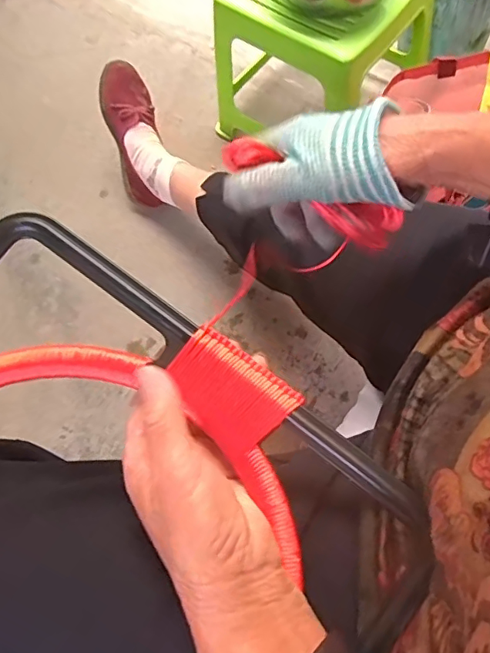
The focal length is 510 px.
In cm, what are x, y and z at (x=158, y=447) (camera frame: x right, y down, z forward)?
(-4.2, 6.2, 27.1)

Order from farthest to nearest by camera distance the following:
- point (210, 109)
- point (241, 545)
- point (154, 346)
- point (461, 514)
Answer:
point (210, 109), point (154, 346), point (241, 545), point (461, 514)

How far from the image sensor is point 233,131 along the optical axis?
101.1 centimetres

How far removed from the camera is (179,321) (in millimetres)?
317

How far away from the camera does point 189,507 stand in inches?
9.98

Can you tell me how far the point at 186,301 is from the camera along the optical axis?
0.943 m

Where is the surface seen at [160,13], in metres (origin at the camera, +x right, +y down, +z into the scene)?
(-0.184, -0.721, 1.198)

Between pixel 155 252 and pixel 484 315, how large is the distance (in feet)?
2.353

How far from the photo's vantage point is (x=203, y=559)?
0.816ft

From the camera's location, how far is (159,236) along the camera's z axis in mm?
955

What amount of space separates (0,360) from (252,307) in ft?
2.007

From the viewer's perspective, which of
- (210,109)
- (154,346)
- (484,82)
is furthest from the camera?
(210,109)

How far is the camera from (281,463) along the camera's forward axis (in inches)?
13.56

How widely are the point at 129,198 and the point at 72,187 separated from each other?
14.5 cm

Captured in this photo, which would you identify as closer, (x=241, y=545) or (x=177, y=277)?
(x=241, y=545)

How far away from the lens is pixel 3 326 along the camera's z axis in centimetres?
97.6

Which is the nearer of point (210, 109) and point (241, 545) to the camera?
point (241, 545)

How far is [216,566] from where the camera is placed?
24.9cm

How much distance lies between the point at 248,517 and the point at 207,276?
0.708 m

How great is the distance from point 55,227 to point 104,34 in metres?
1.073

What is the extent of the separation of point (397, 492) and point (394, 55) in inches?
39.05

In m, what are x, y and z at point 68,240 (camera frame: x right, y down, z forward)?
(-0.104, -0.052, 0.327)

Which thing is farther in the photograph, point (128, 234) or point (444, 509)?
point (128, 234)
